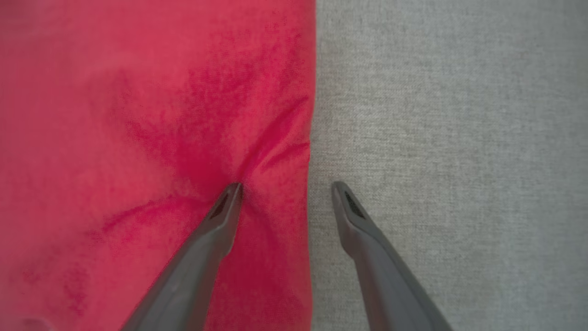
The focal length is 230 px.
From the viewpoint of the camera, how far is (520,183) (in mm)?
104

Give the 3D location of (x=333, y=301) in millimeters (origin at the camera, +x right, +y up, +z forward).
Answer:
(18, -56, 106)

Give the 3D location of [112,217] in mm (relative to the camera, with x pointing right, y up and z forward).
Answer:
(-84, -16, 102)

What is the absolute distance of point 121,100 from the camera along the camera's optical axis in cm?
10.6

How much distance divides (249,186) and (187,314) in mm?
57

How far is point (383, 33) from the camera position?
4.48 inches

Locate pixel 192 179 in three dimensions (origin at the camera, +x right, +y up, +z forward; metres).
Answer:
(-0.048, 0.001, 0.107)

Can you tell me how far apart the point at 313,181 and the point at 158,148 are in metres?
0.075

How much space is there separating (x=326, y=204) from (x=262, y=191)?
0.031 metres

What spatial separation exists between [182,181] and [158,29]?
0.076 meters

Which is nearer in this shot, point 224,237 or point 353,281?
point 224,237

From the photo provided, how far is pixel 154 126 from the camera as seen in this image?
0.348 ft

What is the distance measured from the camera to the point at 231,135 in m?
0.107

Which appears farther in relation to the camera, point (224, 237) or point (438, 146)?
point (438, 146)

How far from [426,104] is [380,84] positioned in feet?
0.080

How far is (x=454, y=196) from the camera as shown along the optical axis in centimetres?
10.4

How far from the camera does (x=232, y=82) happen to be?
0.107 m

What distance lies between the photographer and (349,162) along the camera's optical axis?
4.27 inches

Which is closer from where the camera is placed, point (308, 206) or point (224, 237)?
point (224, 237)

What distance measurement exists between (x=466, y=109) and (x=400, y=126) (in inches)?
1.32

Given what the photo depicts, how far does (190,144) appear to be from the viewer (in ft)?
0.350
